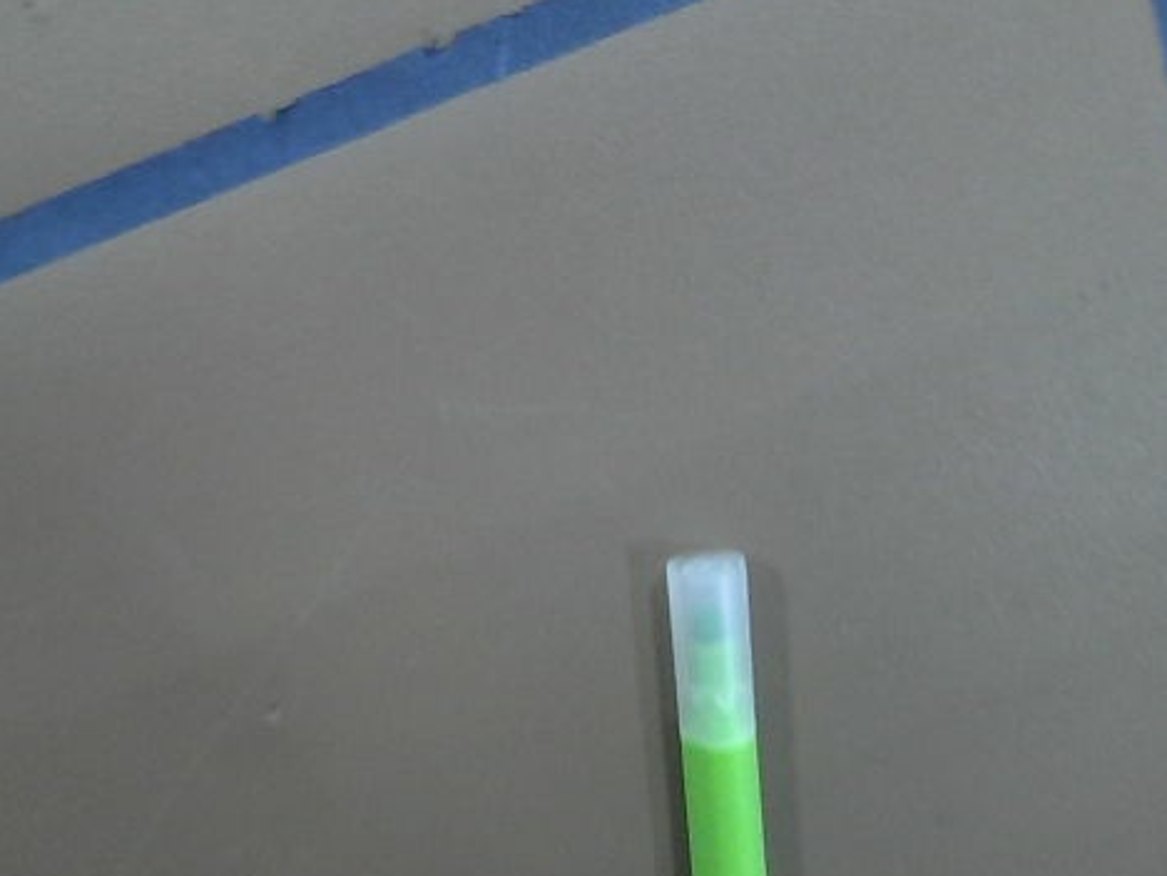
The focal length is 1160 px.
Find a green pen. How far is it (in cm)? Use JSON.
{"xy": [707, 586], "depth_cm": 22.5}
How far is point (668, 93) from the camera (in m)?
0.21
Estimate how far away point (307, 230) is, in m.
0.20
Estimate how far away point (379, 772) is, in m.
0.23
